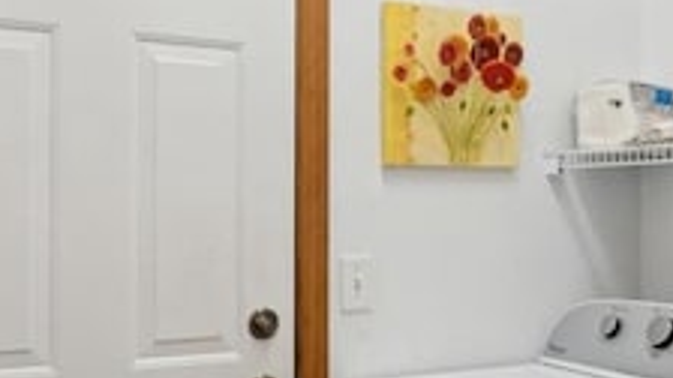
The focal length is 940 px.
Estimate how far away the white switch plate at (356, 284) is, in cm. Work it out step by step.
Endpoints: (355, 253), (355, 315)
Physical size ≈ 13.6 cm
Size in pixels = 315 − 253 = 62 px
Distance = focal length × physical size ÷ size in pixels = 940 × 13.6 ÷ 62 = 206.2 cm
